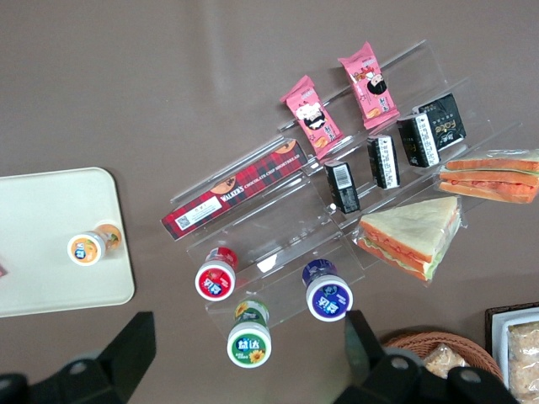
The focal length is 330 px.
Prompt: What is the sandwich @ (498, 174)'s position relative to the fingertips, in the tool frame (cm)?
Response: Right by 27.3 centimeters / up by 5.7 centimeters / forward by 23.3 centimeters.

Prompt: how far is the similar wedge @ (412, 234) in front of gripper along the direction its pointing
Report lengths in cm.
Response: 23.0 centimeters.

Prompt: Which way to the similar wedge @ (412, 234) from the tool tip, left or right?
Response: Right.

